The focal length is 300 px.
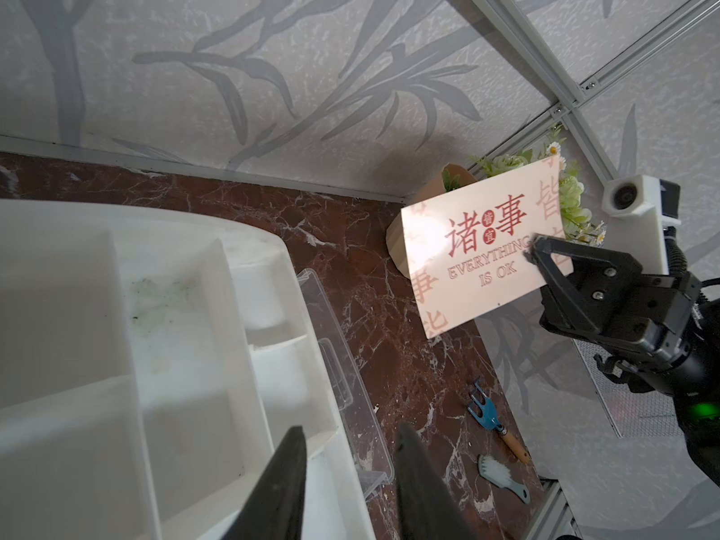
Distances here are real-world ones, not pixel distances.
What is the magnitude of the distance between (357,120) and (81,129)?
39.0 centimetres

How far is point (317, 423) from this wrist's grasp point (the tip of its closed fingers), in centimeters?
12.3

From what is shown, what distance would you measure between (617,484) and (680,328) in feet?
2.230

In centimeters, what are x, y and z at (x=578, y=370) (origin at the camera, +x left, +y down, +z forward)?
(-49.0, 21.1, 69.8)

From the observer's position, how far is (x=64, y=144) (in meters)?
0.374

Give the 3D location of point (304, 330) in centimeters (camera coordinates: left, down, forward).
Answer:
(3.9, 4.0, 21.1)

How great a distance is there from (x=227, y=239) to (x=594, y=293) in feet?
0.923

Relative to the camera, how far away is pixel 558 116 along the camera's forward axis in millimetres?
680

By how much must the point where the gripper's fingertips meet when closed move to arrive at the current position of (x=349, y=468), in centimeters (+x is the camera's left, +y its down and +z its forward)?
(0.4, 6.8, 9.8)

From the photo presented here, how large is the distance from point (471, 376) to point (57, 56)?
0.811 m

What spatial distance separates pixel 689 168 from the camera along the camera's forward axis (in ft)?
1.861

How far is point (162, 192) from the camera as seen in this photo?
41.1 centimetres

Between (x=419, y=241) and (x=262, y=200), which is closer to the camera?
(x=419, y=241)

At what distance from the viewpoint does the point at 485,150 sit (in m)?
0.779

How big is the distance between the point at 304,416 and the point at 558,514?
0.805 m

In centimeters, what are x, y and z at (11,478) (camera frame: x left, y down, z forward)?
(14.3, 8.0, 11.9)

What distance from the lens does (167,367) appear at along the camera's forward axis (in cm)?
17.0

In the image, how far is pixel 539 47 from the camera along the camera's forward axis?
1.603ft

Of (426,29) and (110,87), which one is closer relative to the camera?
(110,87)

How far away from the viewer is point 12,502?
0.387 feet

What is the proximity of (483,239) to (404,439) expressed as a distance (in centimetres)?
17.7

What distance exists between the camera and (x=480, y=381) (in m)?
0.711

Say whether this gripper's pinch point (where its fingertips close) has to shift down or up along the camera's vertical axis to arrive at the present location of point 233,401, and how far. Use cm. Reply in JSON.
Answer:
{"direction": "down", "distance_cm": 2.3}

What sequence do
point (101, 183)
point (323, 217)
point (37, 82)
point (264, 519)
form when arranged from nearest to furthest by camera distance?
point (264, 519) → point (37, 82) → point (101, 183) → point (323, 217)

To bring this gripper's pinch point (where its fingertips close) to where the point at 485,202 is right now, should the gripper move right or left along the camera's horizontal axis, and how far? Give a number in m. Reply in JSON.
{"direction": "right", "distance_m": 0.094}

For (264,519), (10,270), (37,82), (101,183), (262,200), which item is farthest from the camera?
(262,200)
